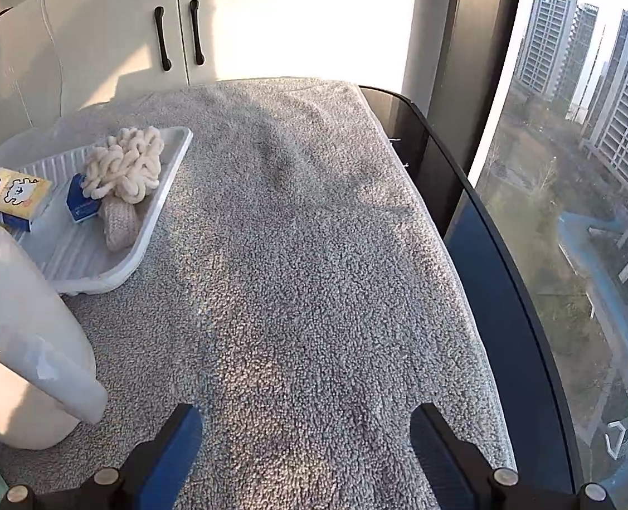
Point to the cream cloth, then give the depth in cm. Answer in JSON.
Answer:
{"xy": [126, 169], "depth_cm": 21.0}

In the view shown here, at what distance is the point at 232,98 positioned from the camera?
430 mm

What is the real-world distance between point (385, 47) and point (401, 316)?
1.828ft

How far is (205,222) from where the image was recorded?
0.240 meters

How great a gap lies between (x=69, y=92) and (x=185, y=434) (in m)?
0.733

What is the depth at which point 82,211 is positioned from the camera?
9.29 inches

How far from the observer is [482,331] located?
0.192 meters

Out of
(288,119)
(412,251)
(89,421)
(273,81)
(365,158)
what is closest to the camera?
(89,421)

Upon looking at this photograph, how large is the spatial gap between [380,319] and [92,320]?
0.178m

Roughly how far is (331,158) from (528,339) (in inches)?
8.80

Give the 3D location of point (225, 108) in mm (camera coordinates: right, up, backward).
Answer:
(-108, 190, -399)

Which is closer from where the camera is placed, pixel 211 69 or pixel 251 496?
pixel 251 496

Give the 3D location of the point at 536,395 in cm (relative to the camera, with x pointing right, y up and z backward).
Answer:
(13.6, -7.8, -16.2)

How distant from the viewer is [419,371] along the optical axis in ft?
0.544

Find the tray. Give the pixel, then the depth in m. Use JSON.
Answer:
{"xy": [137, 261], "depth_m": 0.175}

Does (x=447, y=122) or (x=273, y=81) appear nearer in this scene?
(x=273, y=81)

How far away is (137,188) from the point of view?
211 millimetres

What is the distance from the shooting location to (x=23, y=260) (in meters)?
0.114

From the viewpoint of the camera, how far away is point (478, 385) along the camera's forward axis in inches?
6.28
